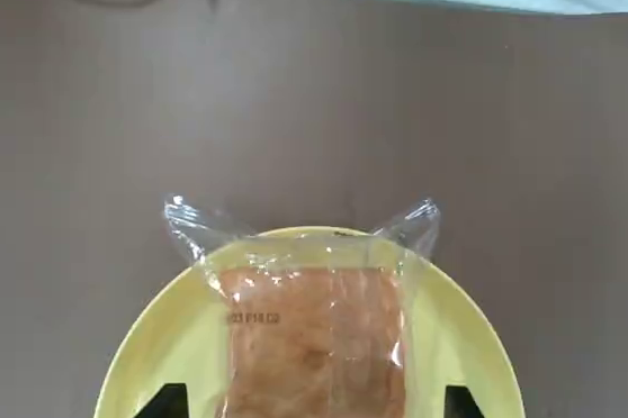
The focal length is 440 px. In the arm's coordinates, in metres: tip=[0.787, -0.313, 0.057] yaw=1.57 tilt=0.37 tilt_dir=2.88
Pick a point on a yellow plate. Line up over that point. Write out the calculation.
Yellow plate: pixel (171, 345)
Going straight down, the gripper lands at: (315, 384)
Offset right in the image ≈ -0.067 m
Offset up in the image ≈ 0.016 m
Image right, in the arm's axes = (cos(yaw), sin(yaw)) = (cos(1.57), sin(1.57)) = (0.001, 1.000)
Image up, in the arm's axes = (-sin(yaw), cos(yaw)) = (-1.000, 0.001)
Move = offset right × image right + offset up × image up = -0.067 × (0.001, 1.000) + 0.016 × (-1.000, 0.001) = (-0.016, -0.067) m
Goal = tip + move = (0.787, -0.313) + (-0.016, -0.067) = (0.771, -0.380) m
Distance to move = √((-0.016)² + (-0.067)²) = 0.069 m
Already lined up (within 0.02 m)? 0.069 ≥ 0.02, so no
